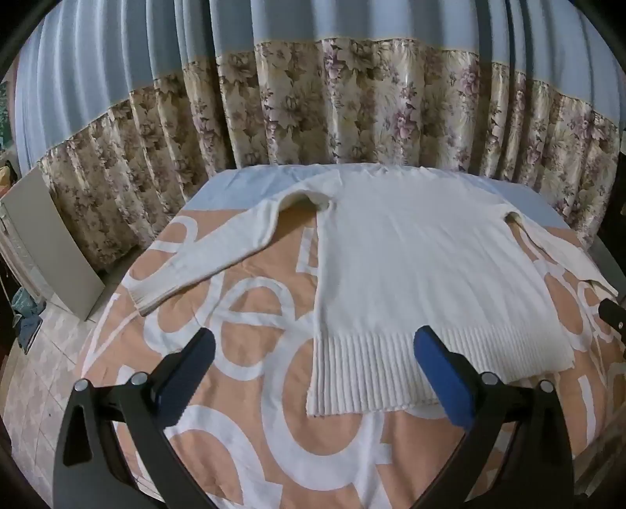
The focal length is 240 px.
The camera depth at pixel <324, 322> is 270 mm.
Between pixel <199, 152> and pixel <447, 155>, the one closer to the camera is pixel <447, 155>.
As far as I can tell, pixel <433, 231> is 382 mm from the camera.
Pixel <169, 362> has a depth from the camera of 73 mm.
The estimated distance from pixel <199, 152> to pixel <433, 231> is 951 mm.
In camera coordinates, pixel <313, 229> has a depth of 413 mm.
